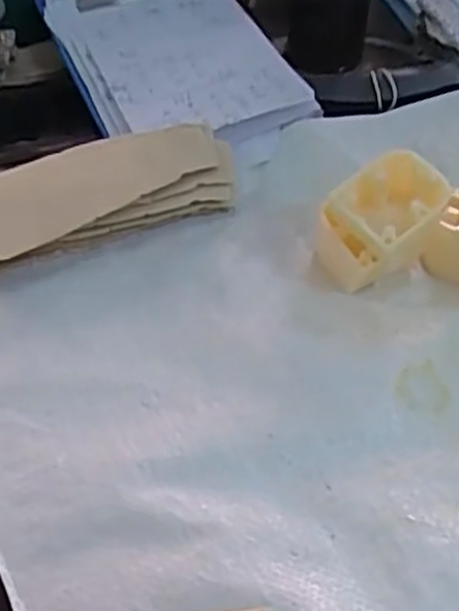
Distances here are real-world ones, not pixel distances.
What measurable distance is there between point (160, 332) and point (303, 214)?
140mm

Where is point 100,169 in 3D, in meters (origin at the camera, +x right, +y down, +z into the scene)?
(-0.078, -0.081, 0.462)

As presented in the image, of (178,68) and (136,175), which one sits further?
(178,68)

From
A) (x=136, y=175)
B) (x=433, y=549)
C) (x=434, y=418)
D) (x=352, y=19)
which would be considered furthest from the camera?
(x=352, y=19)

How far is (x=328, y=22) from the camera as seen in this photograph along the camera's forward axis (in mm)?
635

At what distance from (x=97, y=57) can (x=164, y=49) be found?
0.162 ft

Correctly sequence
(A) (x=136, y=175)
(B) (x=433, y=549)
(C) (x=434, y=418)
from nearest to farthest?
(B) (x=433, y=549) → (C) (x=434, y=418) → (A) (x=136, y=175)

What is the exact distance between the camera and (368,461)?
0.350m

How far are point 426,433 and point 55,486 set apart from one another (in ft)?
0.597

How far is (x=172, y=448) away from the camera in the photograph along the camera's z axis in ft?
1.142

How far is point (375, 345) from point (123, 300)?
146 mm

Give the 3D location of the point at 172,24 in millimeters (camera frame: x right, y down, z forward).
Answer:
(-42, -212, 584)

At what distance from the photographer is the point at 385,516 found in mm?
330

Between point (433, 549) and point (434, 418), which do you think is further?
point (434, 418)

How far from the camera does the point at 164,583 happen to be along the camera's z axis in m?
0.303

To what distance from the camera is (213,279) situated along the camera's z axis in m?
0.445

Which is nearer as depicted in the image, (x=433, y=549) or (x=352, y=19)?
(x=433, y=549)

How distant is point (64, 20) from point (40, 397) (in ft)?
1.187

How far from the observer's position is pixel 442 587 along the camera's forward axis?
303mm

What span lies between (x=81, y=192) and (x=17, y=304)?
80 millimetres

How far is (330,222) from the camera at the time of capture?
42.8cm

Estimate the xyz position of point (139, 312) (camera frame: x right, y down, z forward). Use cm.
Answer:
(-5.1, 0.5, 42.1)

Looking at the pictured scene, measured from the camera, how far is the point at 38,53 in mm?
610
